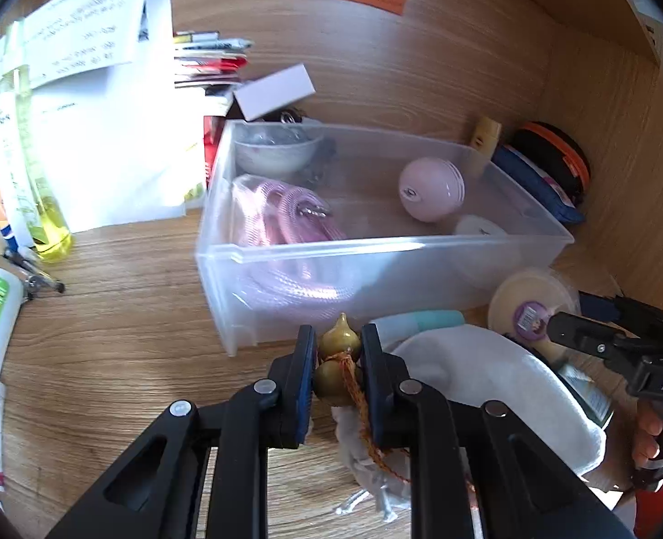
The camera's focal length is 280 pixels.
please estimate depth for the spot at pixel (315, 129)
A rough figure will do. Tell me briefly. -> About 0.22 metres.
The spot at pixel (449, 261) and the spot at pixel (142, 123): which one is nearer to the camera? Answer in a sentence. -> It looks like the spot at pixel (449, 261) is nearer.
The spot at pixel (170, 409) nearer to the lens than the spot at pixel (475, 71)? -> Yes
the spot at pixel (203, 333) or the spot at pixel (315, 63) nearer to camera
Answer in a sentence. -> The spot at pixel (203, 333) is nearer the lens.
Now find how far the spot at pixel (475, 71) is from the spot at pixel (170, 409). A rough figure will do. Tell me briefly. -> Straight line: 0.49 metres.
